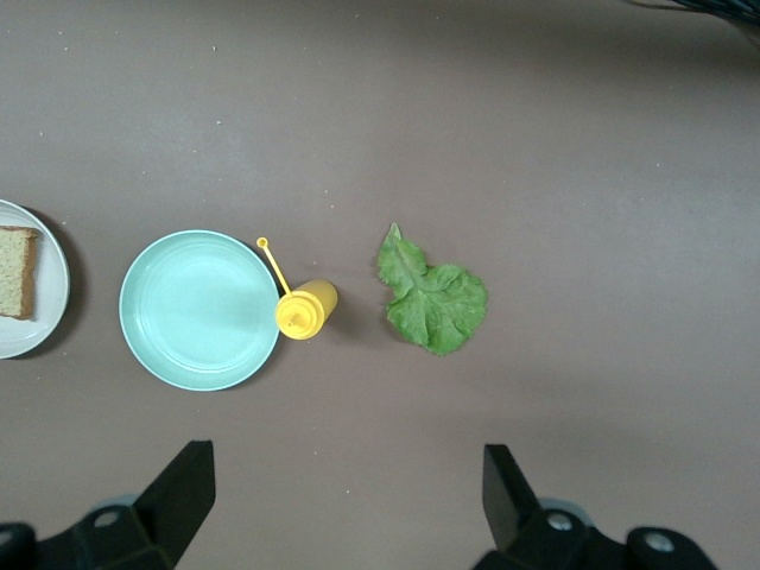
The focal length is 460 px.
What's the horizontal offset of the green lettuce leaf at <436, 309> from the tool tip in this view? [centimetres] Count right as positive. +8.1
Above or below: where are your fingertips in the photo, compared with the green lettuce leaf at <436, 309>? below
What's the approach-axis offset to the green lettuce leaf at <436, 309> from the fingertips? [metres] 0.405
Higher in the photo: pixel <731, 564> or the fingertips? the fingertips
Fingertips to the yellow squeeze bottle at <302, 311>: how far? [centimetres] 27.5
